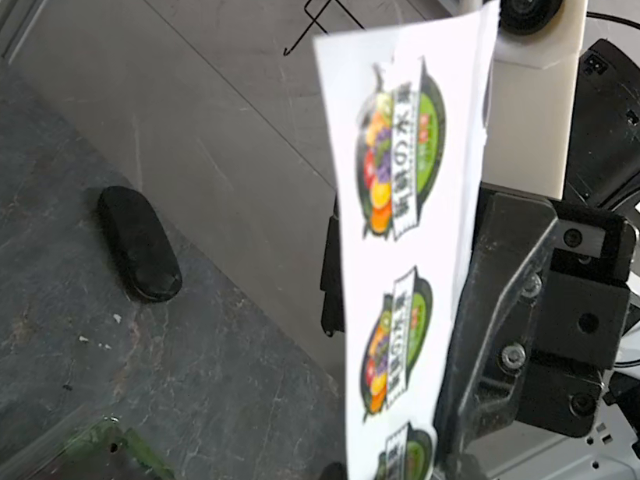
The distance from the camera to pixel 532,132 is 151 millimeters.
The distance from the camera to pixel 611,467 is 426 millimeters.
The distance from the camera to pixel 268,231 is 817 millimeters.
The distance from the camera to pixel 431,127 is 72 millimeters.
